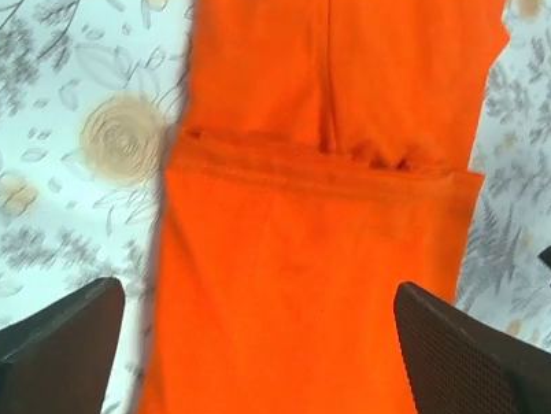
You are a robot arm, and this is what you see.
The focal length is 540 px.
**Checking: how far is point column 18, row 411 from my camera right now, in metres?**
0.086

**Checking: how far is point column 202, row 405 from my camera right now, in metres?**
0.272

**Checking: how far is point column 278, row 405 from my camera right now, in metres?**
0.306

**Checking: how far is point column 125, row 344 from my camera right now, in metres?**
0.257

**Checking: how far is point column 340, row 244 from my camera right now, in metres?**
0.309

